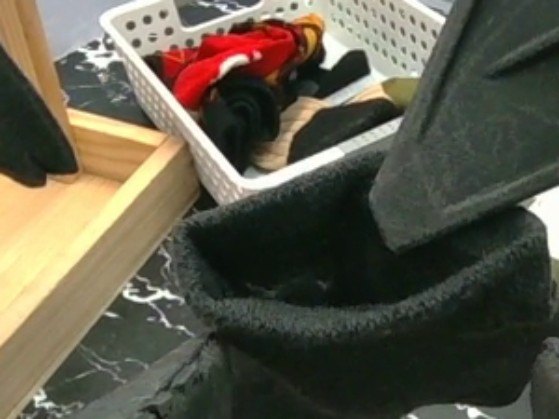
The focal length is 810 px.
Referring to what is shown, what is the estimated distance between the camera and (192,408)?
4.75 inches

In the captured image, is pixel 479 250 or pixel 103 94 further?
pixel 103 94

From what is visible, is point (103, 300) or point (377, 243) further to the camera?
point (103, 300)

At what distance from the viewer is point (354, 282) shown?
0.153m

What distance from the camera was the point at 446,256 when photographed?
0.146m

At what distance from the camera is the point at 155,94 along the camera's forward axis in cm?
59.5

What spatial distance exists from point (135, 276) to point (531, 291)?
461 millimetres

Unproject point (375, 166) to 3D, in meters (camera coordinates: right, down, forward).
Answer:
(0.019, -0.008, 0.152)

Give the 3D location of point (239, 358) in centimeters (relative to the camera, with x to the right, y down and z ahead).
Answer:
(-0.6, 2.6, 14.2)

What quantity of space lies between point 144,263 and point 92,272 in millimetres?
53

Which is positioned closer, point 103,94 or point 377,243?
point 377,243

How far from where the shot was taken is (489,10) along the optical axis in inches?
5.53

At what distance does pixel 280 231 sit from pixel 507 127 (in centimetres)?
4.5

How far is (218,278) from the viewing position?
5.78 inches

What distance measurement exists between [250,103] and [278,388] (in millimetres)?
447

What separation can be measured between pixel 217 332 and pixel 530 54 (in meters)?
0.072

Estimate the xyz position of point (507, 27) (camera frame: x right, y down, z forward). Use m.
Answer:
(0.040, -0.032, 0.140)

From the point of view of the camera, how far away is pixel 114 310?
552mm

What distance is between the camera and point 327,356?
0.132 m

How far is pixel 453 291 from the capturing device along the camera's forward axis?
13.2 cm

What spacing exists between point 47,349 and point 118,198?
0.110m

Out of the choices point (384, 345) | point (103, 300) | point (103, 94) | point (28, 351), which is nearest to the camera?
point (384, 345)

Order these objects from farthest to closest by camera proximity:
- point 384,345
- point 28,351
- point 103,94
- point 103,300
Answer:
1. point 103,94
2. point 103,300
3. point 28,351
4. point 384,345
